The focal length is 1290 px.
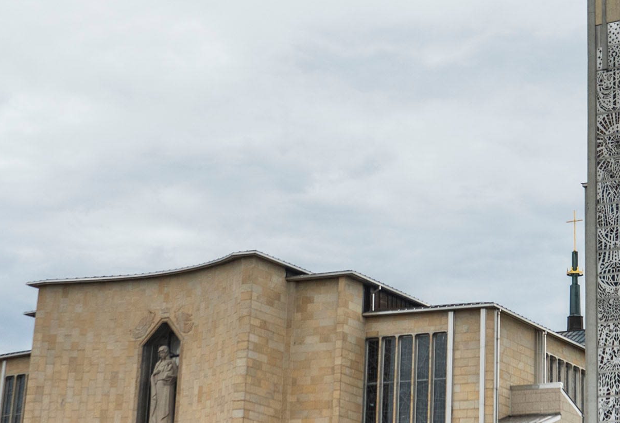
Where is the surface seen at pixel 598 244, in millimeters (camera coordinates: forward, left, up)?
(49391, -11141, -1297)

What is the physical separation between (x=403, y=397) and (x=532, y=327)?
702 cm

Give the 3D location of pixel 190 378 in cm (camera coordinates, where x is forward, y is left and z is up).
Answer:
(5812, 524, -739)

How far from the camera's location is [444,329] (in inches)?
2208

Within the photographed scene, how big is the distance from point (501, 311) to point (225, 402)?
12388 millimetres

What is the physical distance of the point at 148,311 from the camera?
60689 millimetres

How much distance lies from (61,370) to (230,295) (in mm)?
10304

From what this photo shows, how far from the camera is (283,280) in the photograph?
58.2 metres

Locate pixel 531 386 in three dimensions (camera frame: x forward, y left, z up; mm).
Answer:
(55678, -9556, -7562)

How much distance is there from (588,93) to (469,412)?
14.2 metres

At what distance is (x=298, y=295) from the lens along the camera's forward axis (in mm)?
58208

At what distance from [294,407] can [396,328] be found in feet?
18.4

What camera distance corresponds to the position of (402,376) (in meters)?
56.3

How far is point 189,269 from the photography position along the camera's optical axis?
59.6 metres

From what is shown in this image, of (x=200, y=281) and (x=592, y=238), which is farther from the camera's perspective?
(x=200, y=281)

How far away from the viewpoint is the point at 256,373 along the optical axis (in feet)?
182

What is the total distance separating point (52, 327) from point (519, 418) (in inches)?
909

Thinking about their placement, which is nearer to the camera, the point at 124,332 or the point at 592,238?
the point at 592,238

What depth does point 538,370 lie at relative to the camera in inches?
2288

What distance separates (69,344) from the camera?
62334mm
